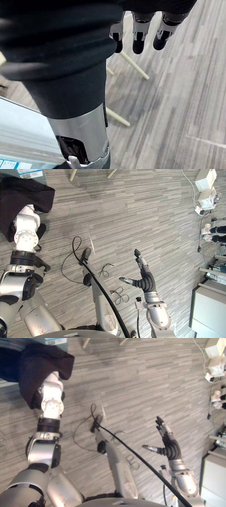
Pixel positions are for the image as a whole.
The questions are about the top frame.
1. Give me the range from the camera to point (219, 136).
23.2 inches.
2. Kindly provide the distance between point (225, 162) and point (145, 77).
25.0 inches.
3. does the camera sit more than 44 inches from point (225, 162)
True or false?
False.
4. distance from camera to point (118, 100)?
43.5 inches.
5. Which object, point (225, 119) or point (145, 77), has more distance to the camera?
Point (145, 77).
